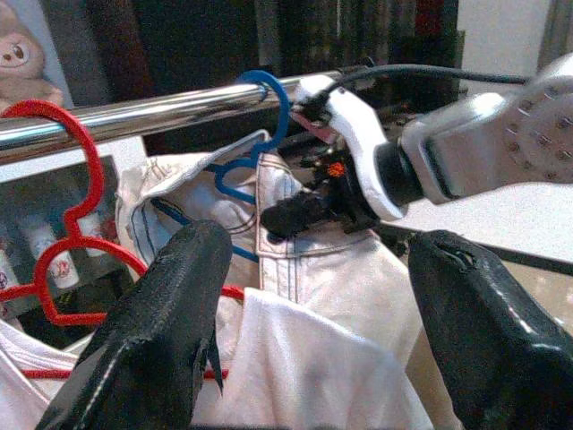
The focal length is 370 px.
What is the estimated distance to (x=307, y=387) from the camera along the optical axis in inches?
8.22

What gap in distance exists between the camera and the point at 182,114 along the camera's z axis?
22.0cm

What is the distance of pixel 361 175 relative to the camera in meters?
0.233

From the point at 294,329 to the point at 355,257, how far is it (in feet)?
0.294

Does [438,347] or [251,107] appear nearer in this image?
[438,347]

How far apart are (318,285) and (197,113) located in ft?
0.474

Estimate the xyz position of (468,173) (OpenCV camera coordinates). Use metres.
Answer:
(0.101, -0.023, 0.206)

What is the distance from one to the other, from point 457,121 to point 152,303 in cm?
19.0

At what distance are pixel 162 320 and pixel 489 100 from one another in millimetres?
203

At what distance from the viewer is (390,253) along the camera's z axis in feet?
0.905

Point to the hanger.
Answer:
(284, 108)

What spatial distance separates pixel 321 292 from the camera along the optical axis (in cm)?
26.5

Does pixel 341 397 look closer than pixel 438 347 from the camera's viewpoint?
No

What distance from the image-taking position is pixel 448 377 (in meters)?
0.077

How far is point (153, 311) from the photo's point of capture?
63mm

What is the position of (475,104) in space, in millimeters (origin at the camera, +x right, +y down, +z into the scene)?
(102, -60, 200)

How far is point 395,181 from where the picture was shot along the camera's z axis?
22.7 centimetres

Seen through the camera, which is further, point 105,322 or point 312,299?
point 312,299
